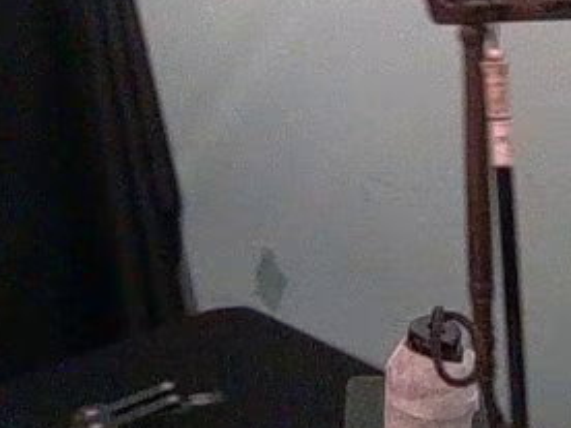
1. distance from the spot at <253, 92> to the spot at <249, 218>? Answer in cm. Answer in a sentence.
The actual distance between the spot at <253, 92> and the spot at <249, 218> is close to 15.1 cm.
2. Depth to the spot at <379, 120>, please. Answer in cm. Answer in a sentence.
In camera coordinates, the spot at <379, 120> has a depth of 67.5 cm.
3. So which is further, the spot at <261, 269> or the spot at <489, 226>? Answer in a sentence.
Looking at the spot at <261, 269> and the spot at <489, 226>, the one further back is the spot at <261, 269>.
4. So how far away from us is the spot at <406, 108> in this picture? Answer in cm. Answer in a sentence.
The spot at <406, 108> appears at a camera distance of 64.2 cm.
